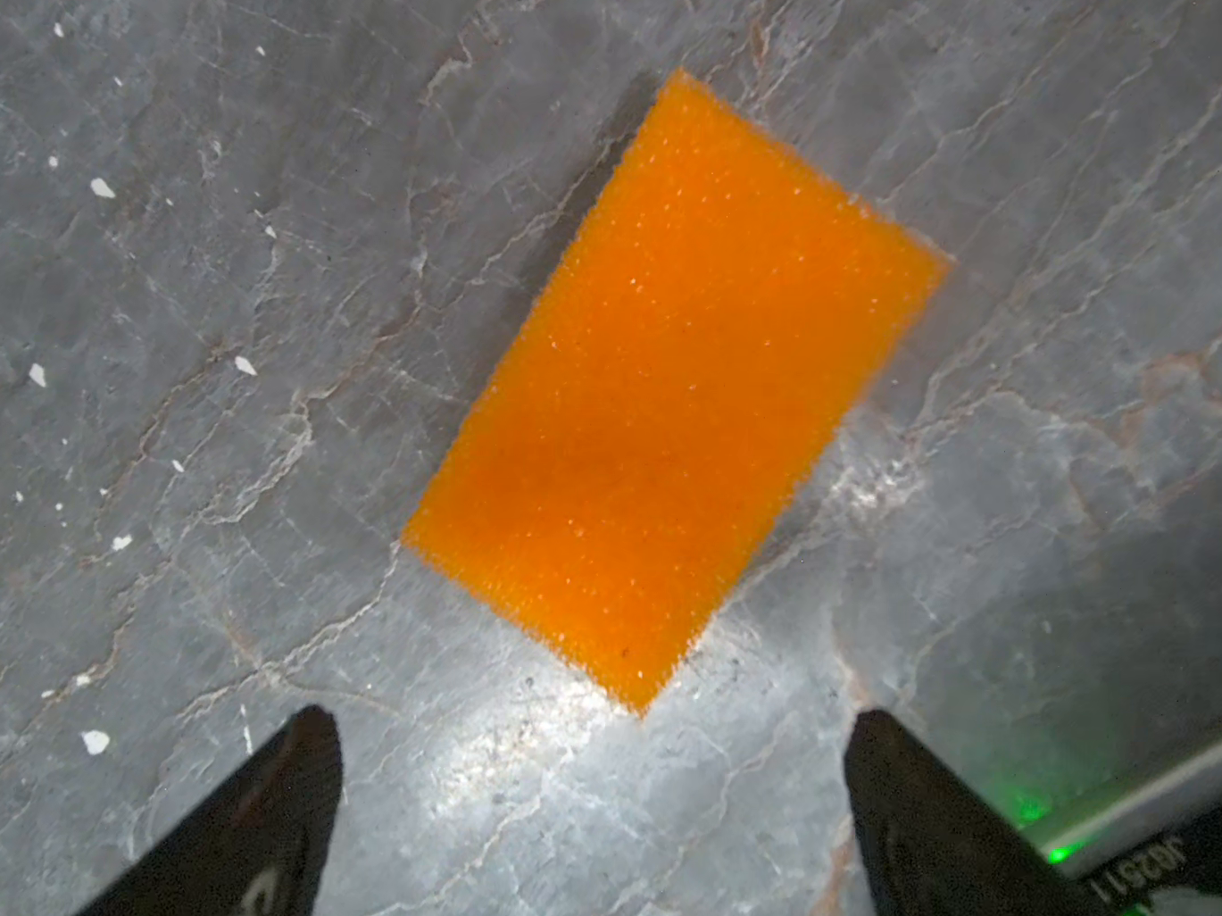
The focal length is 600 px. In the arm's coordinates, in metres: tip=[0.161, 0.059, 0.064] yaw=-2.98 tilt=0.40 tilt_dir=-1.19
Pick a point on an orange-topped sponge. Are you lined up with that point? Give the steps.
Orange-topped sponge: pixel (671, 394)
Where the gripper would land: (622, 620)
Offset right in the image ≈ 0.011 m
Offset up in the image ≈ 0.047 m
Image right, in the arm's axes = (cos(yaw), sin(yaw)) = (cos(-2.98), sin(-2.98)) = (-0.987, -0.161)
Image up, in the arm's axes = (-sin(yaw), cos(yaw)) = (0.161, -0.987)
Move = offset right · image right + offset up · image up = 0.011 · (-0.987, -0.161) + 0.047 · (0.161, -0.987) = (-0.003, -0.048) m
Goal = tip + move = (0.161, 0.059) + (-0.003, -0.048) = (0.158, 0.011) m
Length of the move = √((-0.003)² + (-0.048)²) = 0.048 m
Lined up (within 0.02 m)? 0.048 ≥ 0.02, so no
